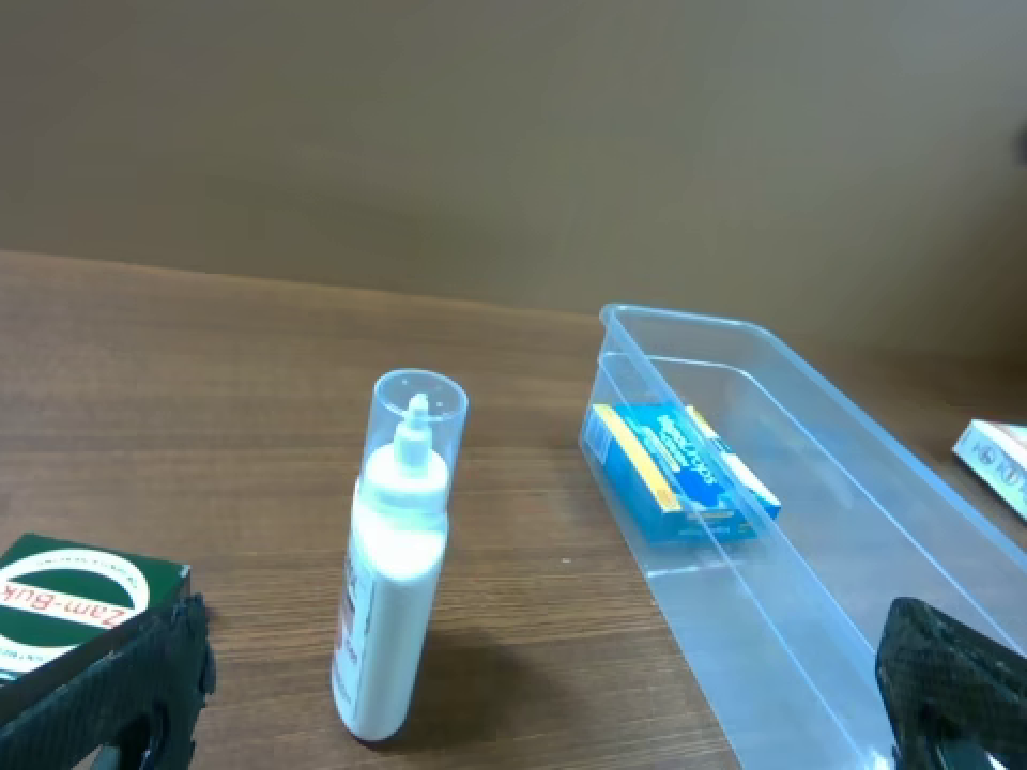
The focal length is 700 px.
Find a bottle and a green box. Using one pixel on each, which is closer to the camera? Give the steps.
Bottle: pixel (399, 535), depth ≈ 21.4 cm
Green box: pixel (60, 589), depth ≈ 25.3 cm
Compare the depths: 21.4 < 25.3
Closer: bottle
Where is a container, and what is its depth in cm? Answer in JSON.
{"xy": [773, 599], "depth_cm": 27.2}
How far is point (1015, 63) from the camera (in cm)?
66.7
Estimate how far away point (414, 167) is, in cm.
56.4
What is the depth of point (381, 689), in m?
0.244
